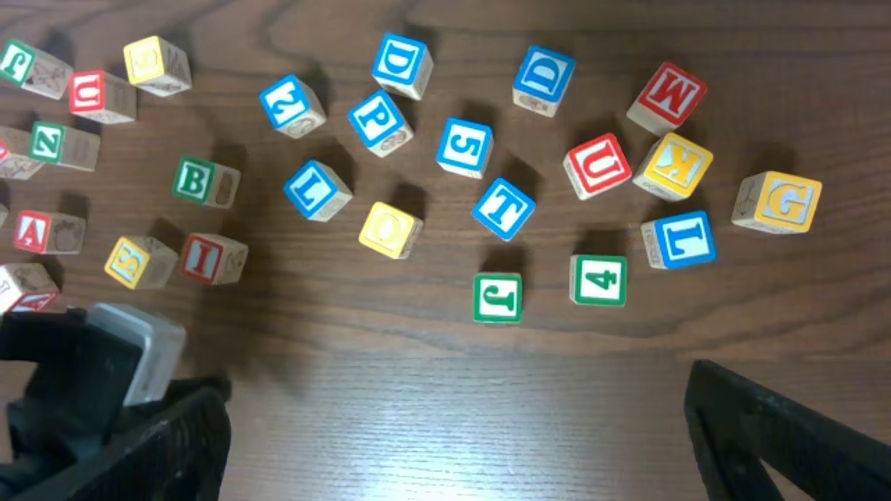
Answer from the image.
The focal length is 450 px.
Which side edge of the image is the wooden cube at pixel (x=141, y=265) not close to, left or right?
=> right
If a spotlight sweeping sideways lit the yellow cube at pixel (x=675, y=164) first and then the wooden cube at pixel (x=141, y=265), which way was it moving, right or left?
=> left
In a Cartesian frame with y pointing up over the image, would subtracting the y of the yellow cube at pixel (x=675, y=164) from the y of the wooden cube at pixel (x=141, y=265) give a negative or positive number?
=> negative
From the camera's perspective, should a hand pushing the yellow cube at pixel (x=675, y=164) sideways away from the gripper start on its right or left side?
=> left
